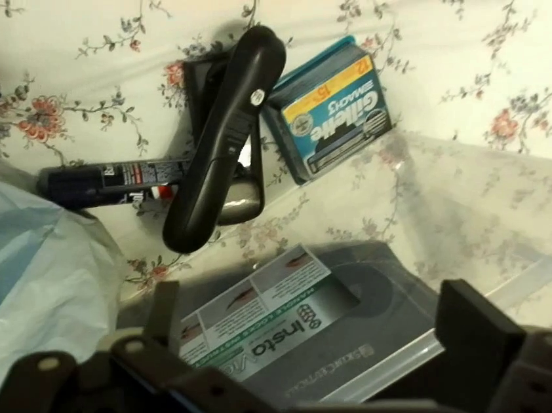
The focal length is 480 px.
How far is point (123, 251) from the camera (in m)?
0.471
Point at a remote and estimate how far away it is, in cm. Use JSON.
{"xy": [225, 141], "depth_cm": 39.0}
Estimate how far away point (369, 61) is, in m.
0.398
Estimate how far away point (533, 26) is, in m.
0.451
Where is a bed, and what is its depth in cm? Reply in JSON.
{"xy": [80, 84], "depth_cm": 38.3}
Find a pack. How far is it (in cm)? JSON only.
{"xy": [332, 114], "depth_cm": 41.3}
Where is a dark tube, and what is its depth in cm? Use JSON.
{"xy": [93, 185], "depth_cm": 40.2}
